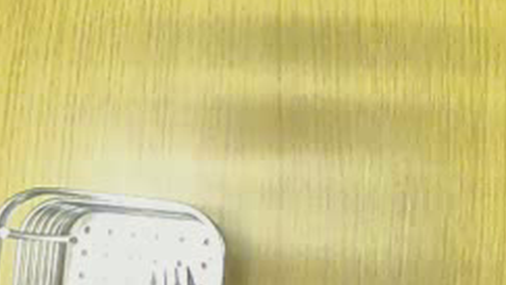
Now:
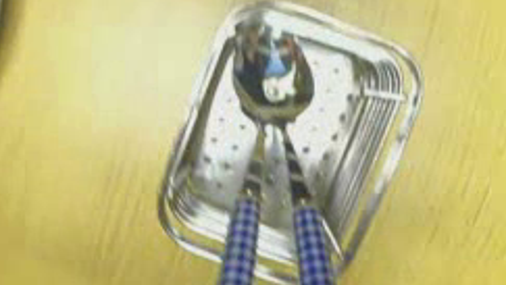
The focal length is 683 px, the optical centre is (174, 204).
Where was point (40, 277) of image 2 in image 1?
out of view
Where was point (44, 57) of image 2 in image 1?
out of view
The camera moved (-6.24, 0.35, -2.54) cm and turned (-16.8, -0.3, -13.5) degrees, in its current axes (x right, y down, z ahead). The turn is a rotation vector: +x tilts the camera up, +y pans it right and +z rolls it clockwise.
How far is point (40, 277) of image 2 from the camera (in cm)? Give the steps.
Match in image 1: out of view, so can't triangulate
Estimated depth ≈ 36.3 cm
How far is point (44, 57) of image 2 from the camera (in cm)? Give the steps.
Match in image 1: out of view, so can't triangulate
Estimated depth ≈ 34.0 cm
